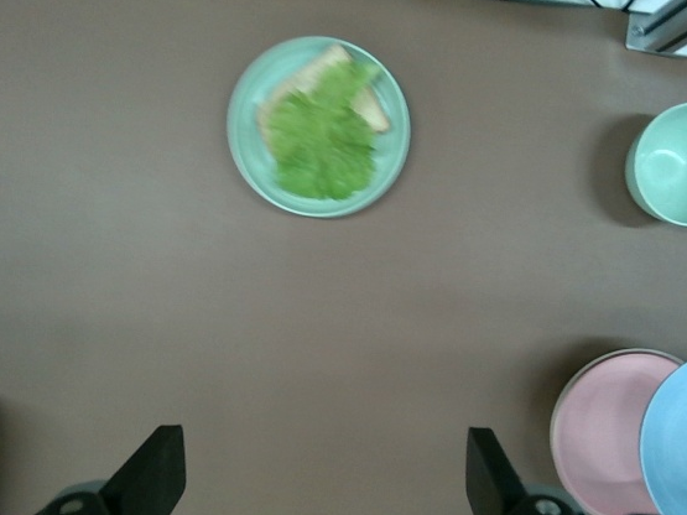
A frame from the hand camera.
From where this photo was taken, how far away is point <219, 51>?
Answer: Estimated at 55.9 cm.
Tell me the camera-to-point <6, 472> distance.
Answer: Point <6, 472> sits about 56.8 cm away.
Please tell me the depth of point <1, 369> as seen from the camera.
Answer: Point <1, 369> sits about 56.6 cm away.
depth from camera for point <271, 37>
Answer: About 55.8 cm from the camera.
